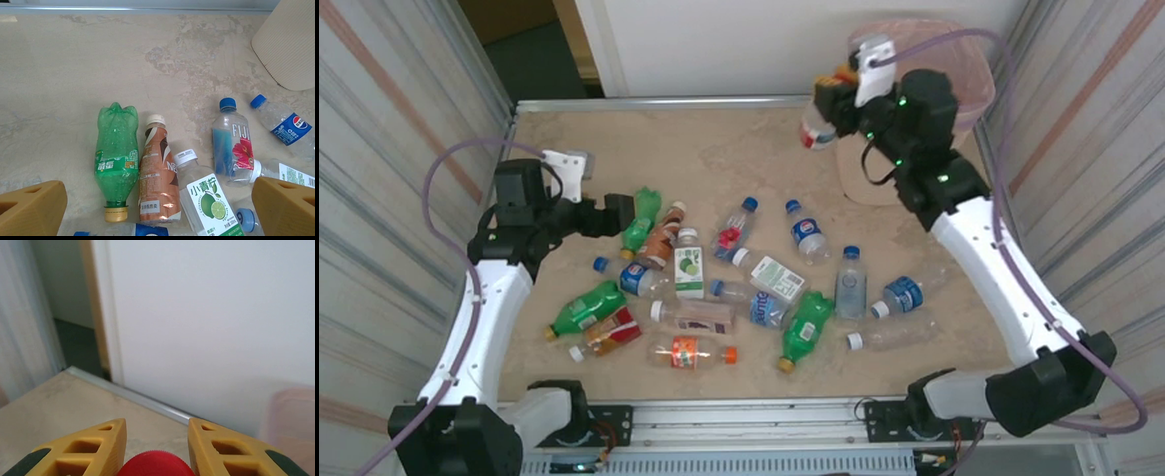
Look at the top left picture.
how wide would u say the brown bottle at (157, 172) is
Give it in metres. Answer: 0.051 metres
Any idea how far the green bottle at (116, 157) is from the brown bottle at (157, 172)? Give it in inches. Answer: 2.3 inches
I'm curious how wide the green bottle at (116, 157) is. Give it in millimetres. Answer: 59 millimetres
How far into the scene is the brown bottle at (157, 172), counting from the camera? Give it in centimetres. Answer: 25.6 centimetres
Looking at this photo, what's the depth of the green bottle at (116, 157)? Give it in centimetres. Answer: 25.2 centimetres
